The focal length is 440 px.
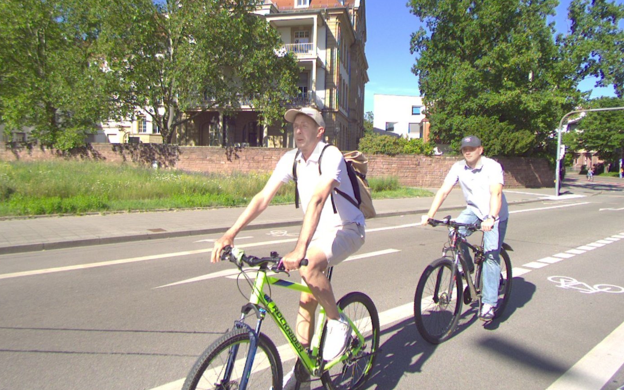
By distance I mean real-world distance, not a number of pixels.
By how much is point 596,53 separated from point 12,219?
36144 mm

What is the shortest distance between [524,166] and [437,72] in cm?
1106

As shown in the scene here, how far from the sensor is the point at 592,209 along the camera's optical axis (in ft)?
62.4

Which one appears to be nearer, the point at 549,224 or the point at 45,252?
the point at 45,252

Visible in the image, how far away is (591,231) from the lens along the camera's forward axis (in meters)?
12.0

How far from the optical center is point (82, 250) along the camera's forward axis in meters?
7.70

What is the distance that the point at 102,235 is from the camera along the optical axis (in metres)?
8.59

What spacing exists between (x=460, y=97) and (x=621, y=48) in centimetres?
1010

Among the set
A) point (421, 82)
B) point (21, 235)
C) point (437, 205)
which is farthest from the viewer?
point (421, 82)

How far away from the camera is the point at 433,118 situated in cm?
6201

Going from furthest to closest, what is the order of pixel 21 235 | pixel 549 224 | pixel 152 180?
pixel 152 180 → pixel 549 224 → pixel 21 235

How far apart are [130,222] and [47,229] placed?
1.84 m

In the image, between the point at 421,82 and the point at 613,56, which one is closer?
the point at 613,56

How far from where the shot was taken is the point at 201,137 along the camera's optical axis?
147 feet

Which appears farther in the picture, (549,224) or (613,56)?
(613,56)

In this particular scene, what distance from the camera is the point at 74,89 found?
26.9 meters

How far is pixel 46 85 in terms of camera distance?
28000 millimetres

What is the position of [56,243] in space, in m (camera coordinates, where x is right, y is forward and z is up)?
(-4.68, 7.81, -0.85)

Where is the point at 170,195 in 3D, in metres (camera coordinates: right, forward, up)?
(-4.68, 14.30, 0.00)

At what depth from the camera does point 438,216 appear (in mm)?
4472

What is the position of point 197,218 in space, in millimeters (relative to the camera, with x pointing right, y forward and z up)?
(-2944, 11193, -577)

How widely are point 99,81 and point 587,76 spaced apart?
3460 centimetres

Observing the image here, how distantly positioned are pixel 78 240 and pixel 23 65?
1303 inches
